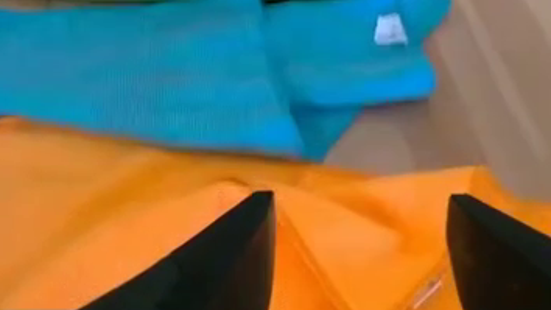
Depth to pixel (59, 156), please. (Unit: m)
The depth is 0.310 m.

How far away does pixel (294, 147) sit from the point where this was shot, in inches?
The depth is 11.9 in.

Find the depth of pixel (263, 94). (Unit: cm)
About 31.7 cm from the camera.

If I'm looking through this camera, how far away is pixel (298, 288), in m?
I'd say 0.263 m.

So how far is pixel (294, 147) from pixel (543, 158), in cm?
Straight line: 16.4 cm.

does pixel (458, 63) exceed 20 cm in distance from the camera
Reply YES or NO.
YES

